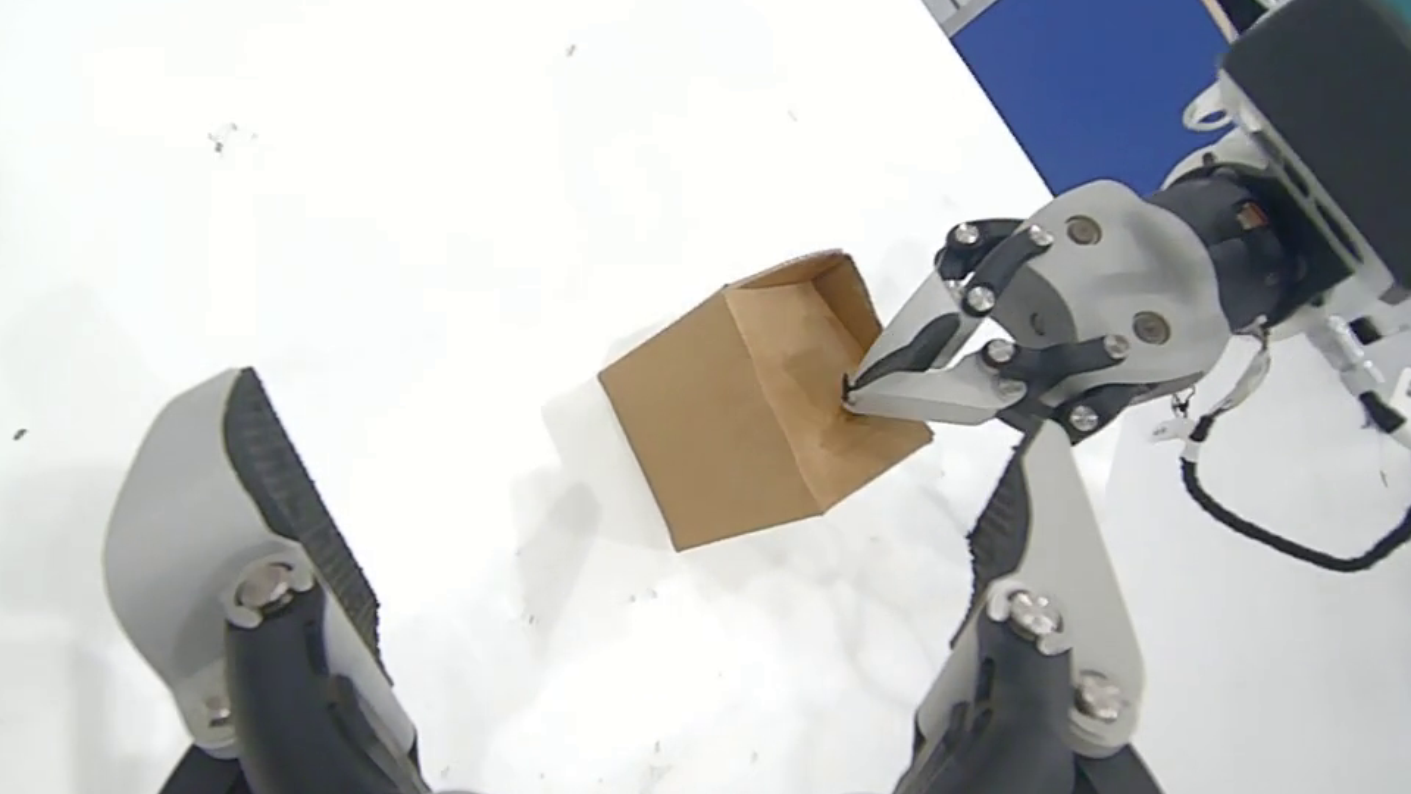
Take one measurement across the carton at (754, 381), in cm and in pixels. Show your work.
Physical span: about 8.0 cm
Opposite edges: (715, 294), (815, 516)
Apparent span = sqrt((815 - 715)^2 + (516 - 294)^2) = 243 px
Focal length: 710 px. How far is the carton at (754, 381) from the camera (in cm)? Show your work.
Distance = focal length * physical span / apparent span = 710 * 8.0 / 243 = 23.4 cm
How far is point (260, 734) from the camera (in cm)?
6.2
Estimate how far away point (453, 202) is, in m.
0.278
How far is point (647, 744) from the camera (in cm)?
24.9
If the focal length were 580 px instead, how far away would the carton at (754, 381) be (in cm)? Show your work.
Distance = focal length * physical span / apparent span = 580 * 8.0 / 243 = 19.1 cm
